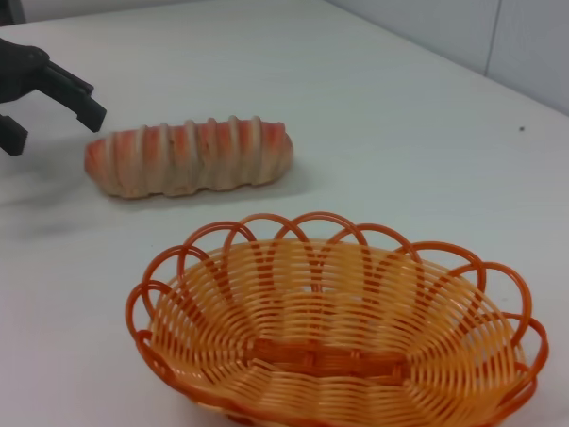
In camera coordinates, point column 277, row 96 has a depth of 22.0in.
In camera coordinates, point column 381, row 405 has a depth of 9.5in.
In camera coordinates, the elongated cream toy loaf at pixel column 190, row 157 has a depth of 15.4in.
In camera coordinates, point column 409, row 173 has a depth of 16.9in.
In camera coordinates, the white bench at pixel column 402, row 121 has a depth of 20.0in.
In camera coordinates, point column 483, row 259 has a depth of 13.5in.
